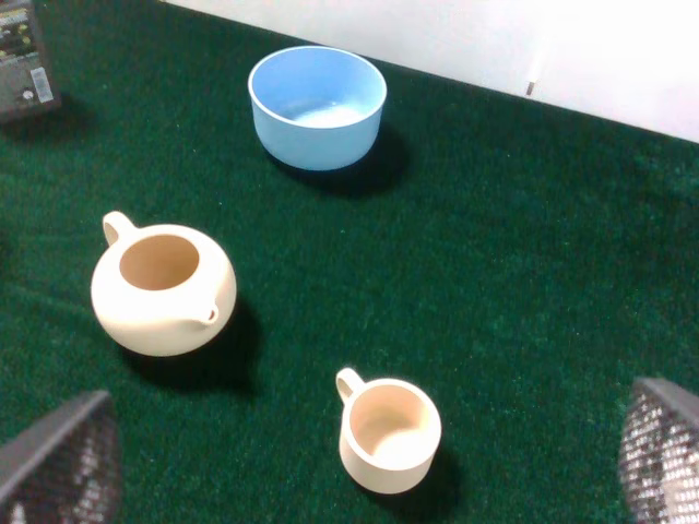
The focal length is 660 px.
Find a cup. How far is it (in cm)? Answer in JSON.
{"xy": [391, 425], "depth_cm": 41.1}
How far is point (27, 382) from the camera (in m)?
0.419
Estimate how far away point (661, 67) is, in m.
0.605
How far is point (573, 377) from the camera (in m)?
0.450
